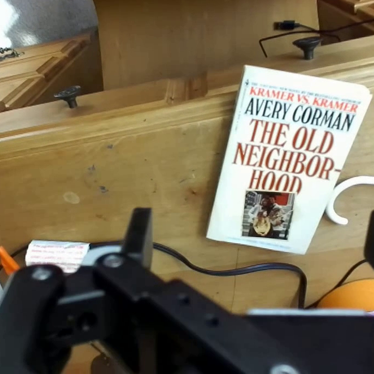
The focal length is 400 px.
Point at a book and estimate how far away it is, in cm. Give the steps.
Location: (286, 156)
Edge pixels: (226, 148), (339, 174)
Apparent span = √((339 - 226)² + (174 - 148)²) = 116 px
Real span ≈ 10.6 cm
Depth = focal length × real span / apparent span = 400 × 10.6 / 116 = 36.6 cm
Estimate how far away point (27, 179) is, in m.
0.405
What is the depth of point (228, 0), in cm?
63.4
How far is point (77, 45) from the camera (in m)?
0.918
